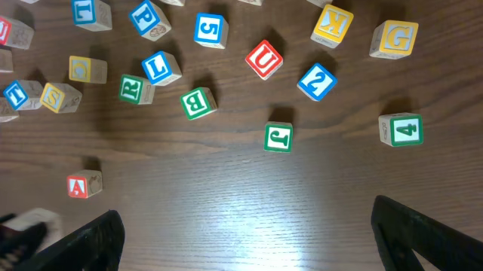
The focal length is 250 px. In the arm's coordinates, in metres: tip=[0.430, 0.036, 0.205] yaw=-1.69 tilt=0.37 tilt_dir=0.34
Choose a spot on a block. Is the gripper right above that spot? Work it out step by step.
Block: pixel (401, 132)
Going straight down, the gripper lands at: (267, 149)
Gap right in the image ≈ 0.136 m
Gap up in the image ≈ 0.021 m
Image right, in the arm's axes = (cos(yaw), sin(yaw)) = (cos(-1.69), sin(-1.69)) = (-0.119, -0.993)
Image up, in the arm's axes = (-sin(yaw), cos(yaw)) = (0.993, -0.119)
Move = gap right × image right + gap up × image up = 0.136 × (-0.119, -0.993) + 0.021 × (0.993, -0.119) = (0.005, -0.138) m
Goal = tip + move = (0.430, 0.036) + (0.005, -0.138) = (0.435, -0.102) m
Length of the move = √(0.005² + (-0.138)²) = 0.138 m
Lined up (within 0.02 m)? 0.138 ≥ 0.02, so no
